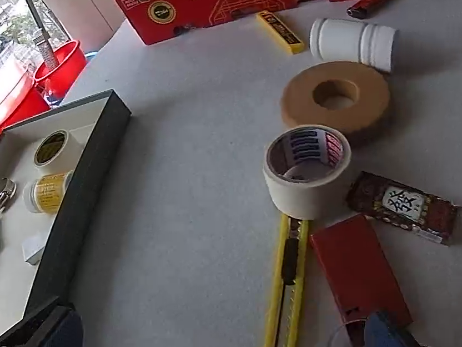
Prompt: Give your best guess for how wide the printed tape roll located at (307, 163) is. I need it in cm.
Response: Approximately 4.7 cm.

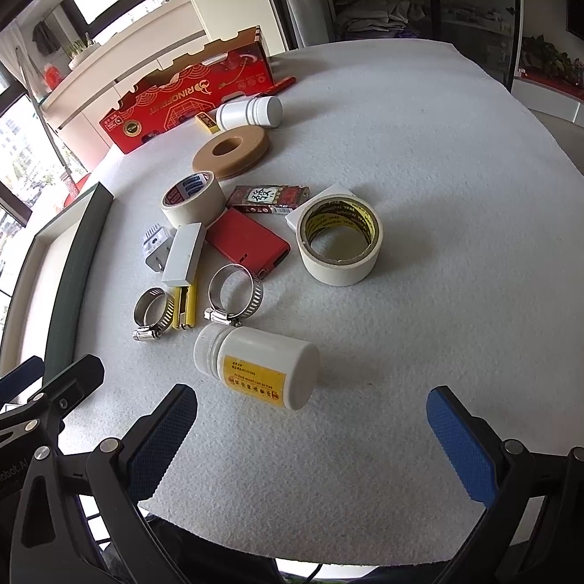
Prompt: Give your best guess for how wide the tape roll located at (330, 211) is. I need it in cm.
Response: Approximately 4.6 cm.

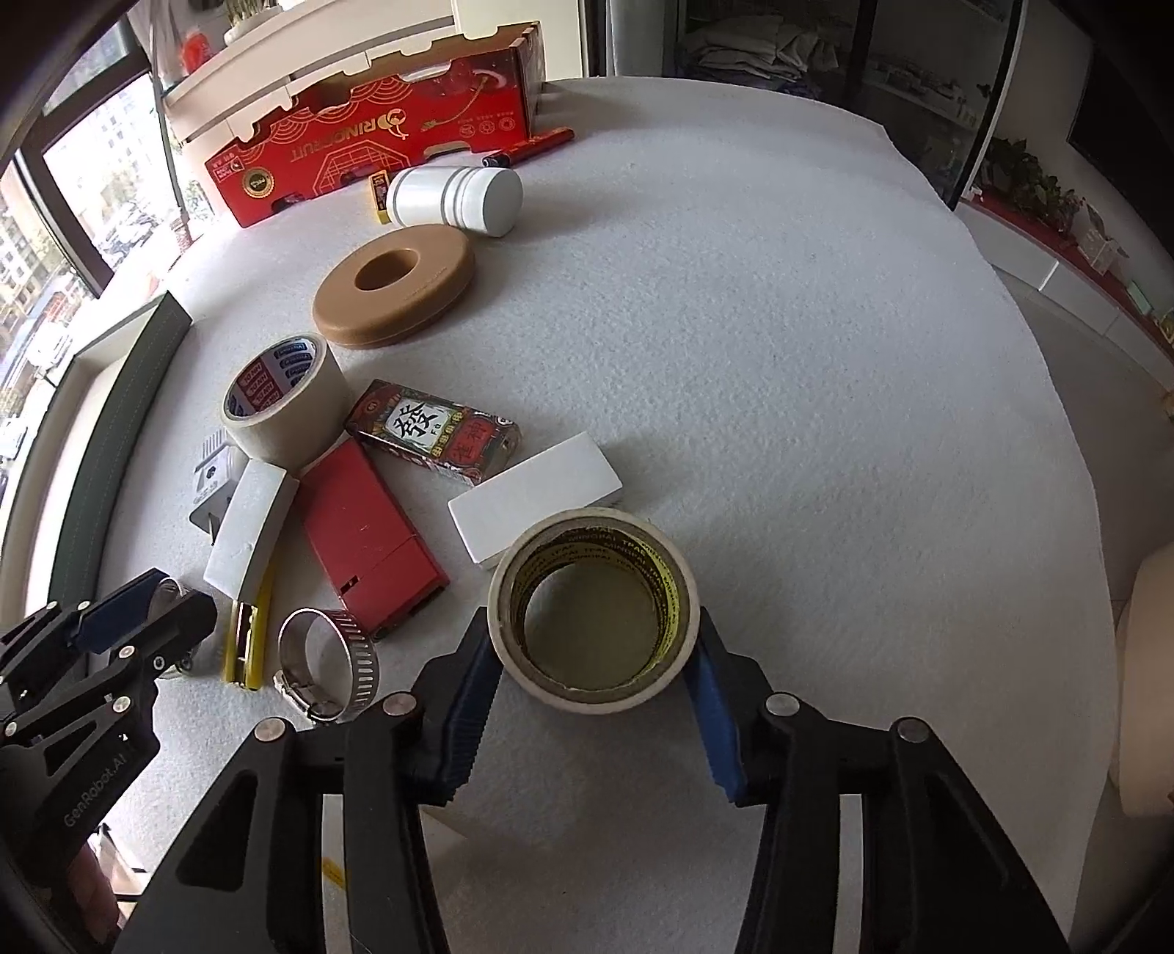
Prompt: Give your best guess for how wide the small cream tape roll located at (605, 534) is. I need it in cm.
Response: Approximately 4.6 cm.

